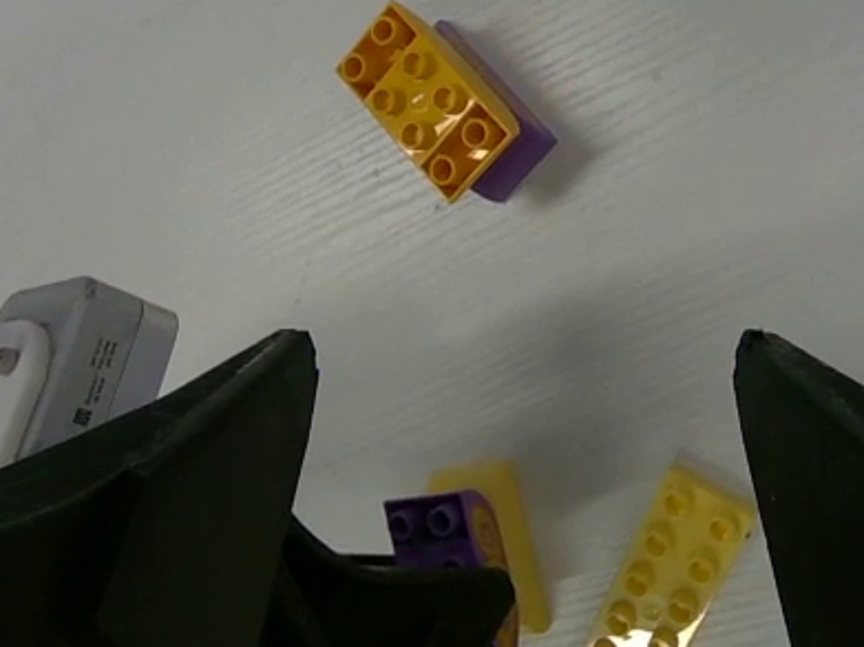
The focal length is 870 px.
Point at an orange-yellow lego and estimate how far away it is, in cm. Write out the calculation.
Pixel: (418, 87)
Edge pixels: (367, 33), (488, 164)
Span in the image = sqrt((488 - 367)**2 + (164 - 33)**2) = 178 px
Real span ~ 5.8 cm
Depth = focal length * real span / span in the image = 870 * 5.8 / 178 = 28.3 cm
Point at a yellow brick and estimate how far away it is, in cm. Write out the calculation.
Pixel: (692, 531)
Edge pixels: (615, 585), (698, 627)
Span in the image = sqrt((698 - 615)**2 + (627 - 585)**2) = 93 px
Real span ~ 2.9 cm
Depth = focal length * real span / span in the image = 870 * 2.9 / 93 = 27.1 cm
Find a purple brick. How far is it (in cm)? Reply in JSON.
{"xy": [535, 142], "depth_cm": 29.4}
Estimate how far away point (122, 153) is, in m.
0.381
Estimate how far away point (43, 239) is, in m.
0.404
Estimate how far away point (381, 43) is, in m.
0.280
